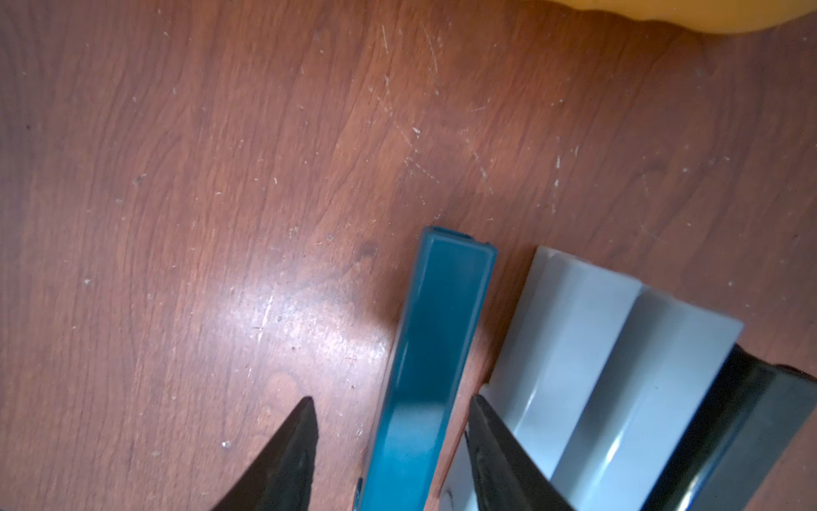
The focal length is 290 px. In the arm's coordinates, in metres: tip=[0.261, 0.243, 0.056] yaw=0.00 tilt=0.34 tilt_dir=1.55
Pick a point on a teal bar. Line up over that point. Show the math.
Teal bar: pixel (424, 354)
Where the gripper would land: (399, 386)
Offset right in the image ≈ 0.010 m
Offset up in the image ≈ 0.013 m
Image right, in the arm's axes = (cos(yaw), sin(yaw)) = (cos(0.00), sin(0.00)) = (1.000, 0.000)
Image up, in the arm's axes = (-sin(yaw), cos(yaw)) = (0.000, 1.000)
Move = offset right × image right + offset up × image up = 0.010 × (1.000, 0.000) + 0.013 × (0.000, 1.000) = (0.010, 0.013) m
Target = tip + move = (0.261, 0.243) + (0.010, 0.013) = (0.271, 0.256) m
Length of the move = √(0.010² + 0.013²) = 0.016 m
Lined up to begin with (within 0.02 m)? 0.016 < 0.02, so yes
